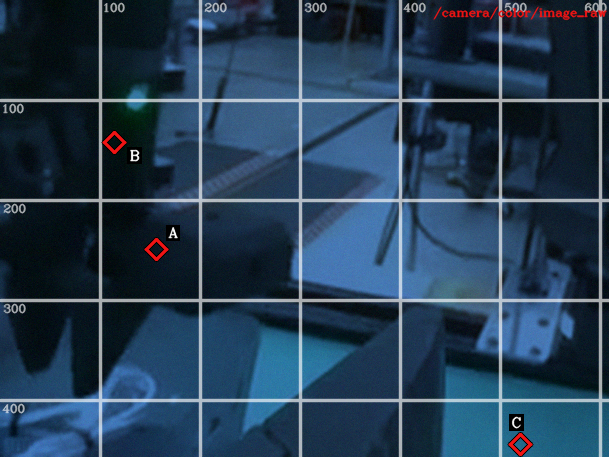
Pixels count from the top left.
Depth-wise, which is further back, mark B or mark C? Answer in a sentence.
Of mark B and mark C, the more remote from the camera is mark C.
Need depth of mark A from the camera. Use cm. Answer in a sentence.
By my estimate, mark A is 37.4 centimetres from the camera.
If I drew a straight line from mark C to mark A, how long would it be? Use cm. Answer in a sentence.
The direct distance between mark C and mark A works out to 28.5 centimetres.
